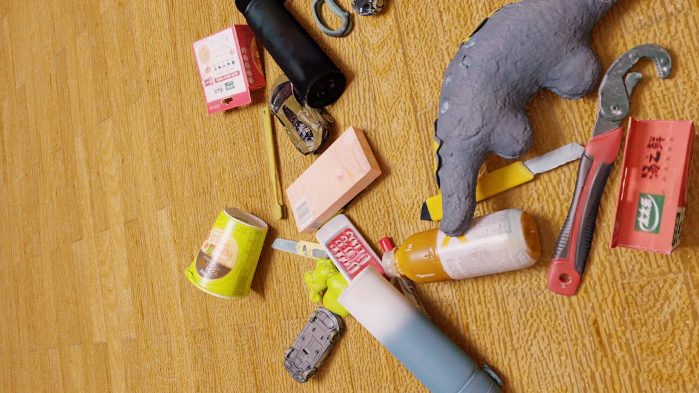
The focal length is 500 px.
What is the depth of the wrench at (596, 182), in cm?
52.5
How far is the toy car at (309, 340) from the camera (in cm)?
75.1
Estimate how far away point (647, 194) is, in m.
0.43
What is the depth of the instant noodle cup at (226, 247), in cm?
81.8
